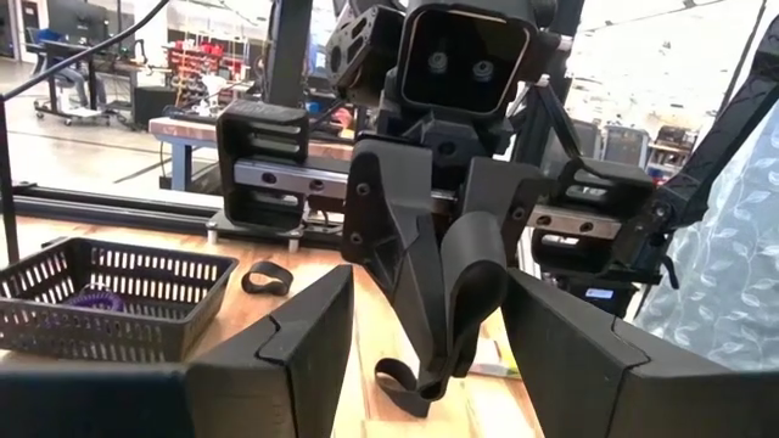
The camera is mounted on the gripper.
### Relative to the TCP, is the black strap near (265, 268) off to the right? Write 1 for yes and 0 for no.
0

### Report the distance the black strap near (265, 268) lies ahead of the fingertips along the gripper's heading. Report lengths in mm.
around 279 mm

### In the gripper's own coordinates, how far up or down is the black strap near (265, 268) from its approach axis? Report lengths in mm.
down by 133 mm

